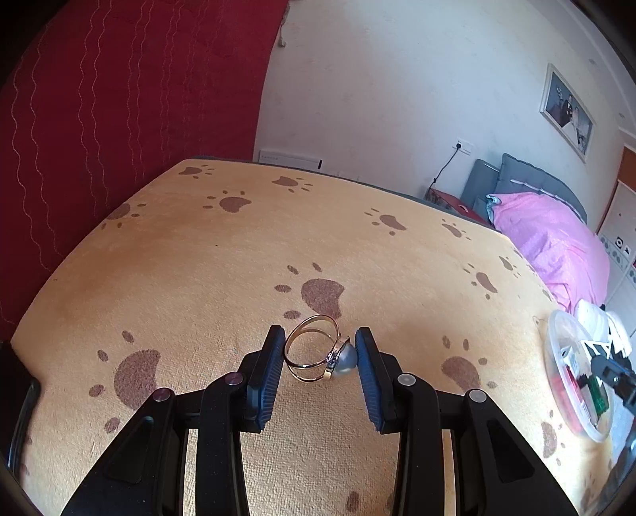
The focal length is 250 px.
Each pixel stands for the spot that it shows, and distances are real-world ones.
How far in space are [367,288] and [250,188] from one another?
22.4 cm

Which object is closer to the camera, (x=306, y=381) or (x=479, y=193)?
(x=306, y=381)

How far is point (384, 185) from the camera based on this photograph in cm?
157.0

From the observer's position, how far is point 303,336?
6.55 inches

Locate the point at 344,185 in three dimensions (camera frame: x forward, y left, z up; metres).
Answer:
(0.415, -0.046, 0.150)

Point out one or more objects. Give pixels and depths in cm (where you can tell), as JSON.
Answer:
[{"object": "gold ring", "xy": [318, 349]}, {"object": "red curtain", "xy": [119, 119]}, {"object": "orange paw-print cloth", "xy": [199, 258], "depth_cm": 20.3}]

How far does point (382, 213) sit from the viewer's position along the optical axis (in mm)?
358

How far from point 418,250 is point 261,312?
0.219 meters

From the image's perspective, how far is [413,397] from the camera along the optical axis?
6.9 cm

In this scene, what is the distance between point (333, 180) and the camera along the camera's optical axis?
0.418m

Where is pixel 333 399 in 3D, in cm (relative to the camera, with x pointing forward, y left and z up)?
(13.8, -0.9, -8.1)

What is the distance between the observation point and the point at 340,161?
1481mm

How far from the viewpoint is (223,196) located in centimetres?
29.9

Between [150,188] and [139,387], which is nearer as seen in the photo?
[139,387]

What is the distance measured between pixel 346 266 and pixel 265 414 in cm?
18.3

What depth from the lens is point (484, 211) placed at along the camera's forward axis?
4.535 feet

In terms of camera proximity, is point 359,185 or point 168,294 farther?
point 359,185

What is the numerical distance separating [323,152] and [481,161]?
118.2cm
